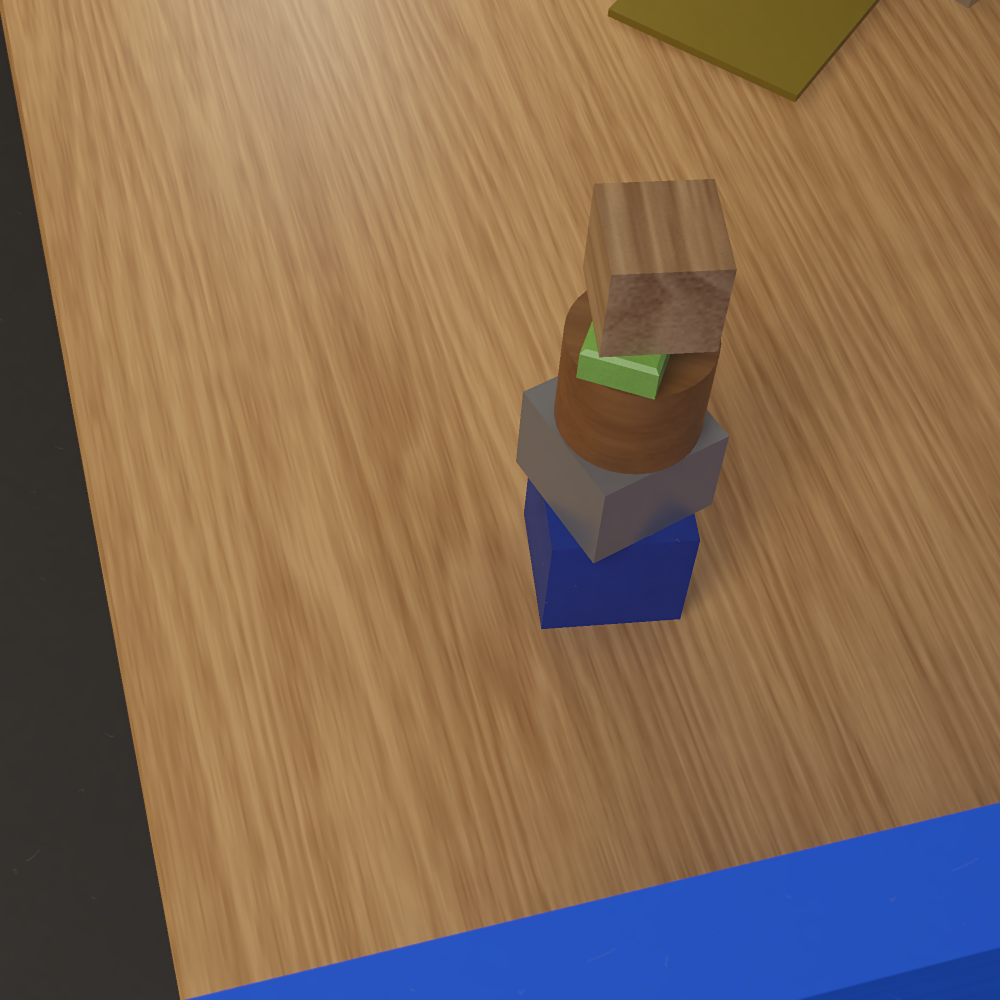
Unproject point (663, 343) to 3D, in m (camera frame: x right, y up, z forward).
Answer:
(0.050, 0.048, 0.558)

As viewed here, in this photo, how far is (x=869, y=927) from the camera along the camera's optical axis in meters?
0.250

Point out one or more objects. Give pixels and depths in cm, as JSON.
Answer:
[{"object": "cube", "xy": [658, 267], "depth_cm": 53.3}]

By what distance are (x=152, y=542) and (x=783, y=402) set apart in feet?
0.844

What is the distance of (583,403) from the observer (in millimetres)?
586

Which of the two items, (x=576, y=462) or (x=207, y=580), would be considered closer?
(x=576, y=462)

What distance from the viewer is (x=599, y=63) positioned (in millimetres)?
857

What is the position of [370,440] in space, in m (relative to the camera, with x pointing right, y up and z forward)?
(-0.051, 0.023, 0.721)

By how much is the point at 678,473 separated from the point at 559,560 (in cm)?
5.4

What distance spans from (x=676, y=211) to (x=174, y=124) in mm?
345

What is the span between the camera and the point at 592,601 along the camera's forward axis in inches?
26.11

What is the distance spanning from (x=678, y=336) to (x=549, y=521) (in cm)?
10.8

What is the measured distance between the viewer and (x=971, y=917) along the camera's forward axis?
0.252m

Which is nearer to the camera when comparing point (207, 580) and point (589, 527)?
point (589, 527)

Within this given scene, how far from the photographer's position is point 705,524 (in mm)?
706

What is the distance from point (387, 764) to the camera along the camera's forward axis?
0.640m

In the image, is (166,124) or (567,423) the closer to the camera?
(567,423)

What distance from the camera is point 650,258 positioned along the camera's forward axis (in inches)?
21.05
